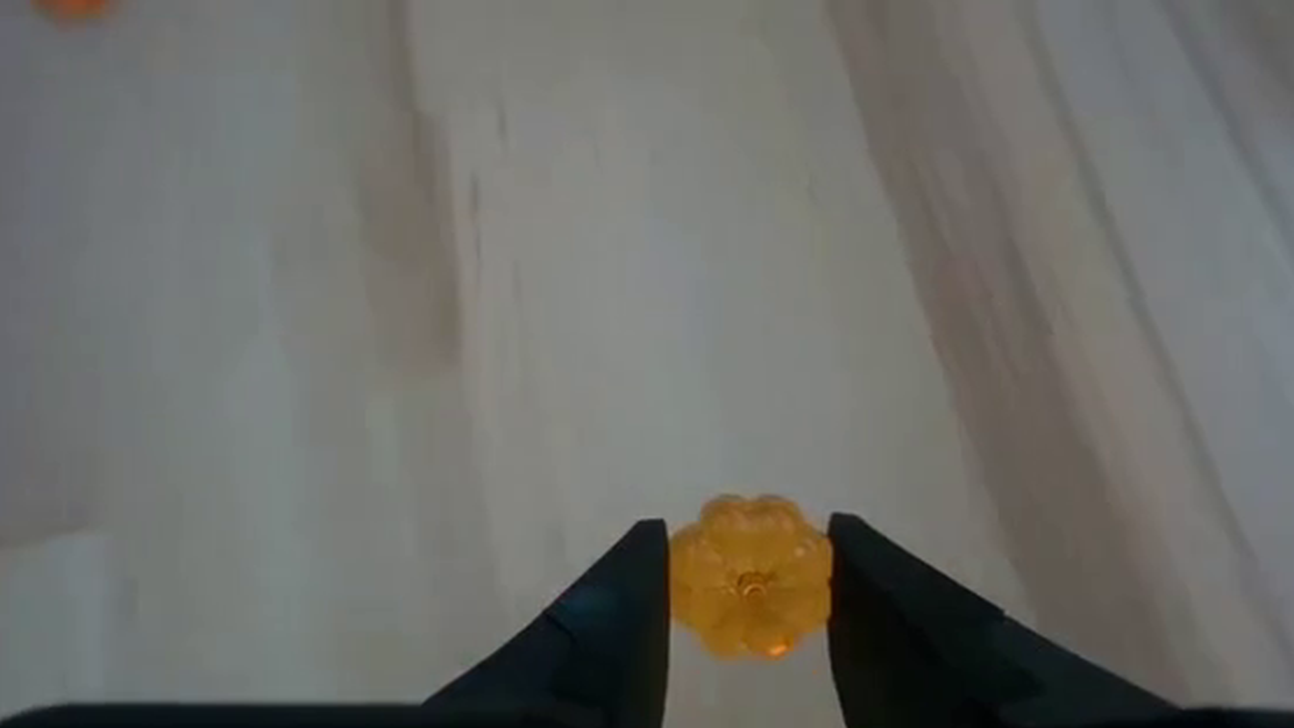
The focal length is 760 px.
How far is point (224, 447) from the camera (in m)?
0.18
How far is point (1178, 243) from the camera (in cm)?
18.1
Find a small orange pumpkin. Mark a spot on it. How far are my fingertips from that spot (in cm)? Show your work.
Where the fingertips would meet: at (744, 550), depth ≈ 10.9 cm
Small orange pumpkin: at (748, 557), depth ≈ 10.0 cm
Forward = object depth - fingertip depth = 10.0 - 10.9 = -0.9 cm
Right of the fingertips ≈ 0.0 cm
Down from the fingertips ≈ 0.0 cm
Straight-line distance = sqrt(forward^2 + right^2 + down^2) = sqrt((-0.9)^2 + 0.0^2 + 0.0^2) = 0.9 cm
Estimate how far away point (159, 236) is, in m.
0.20
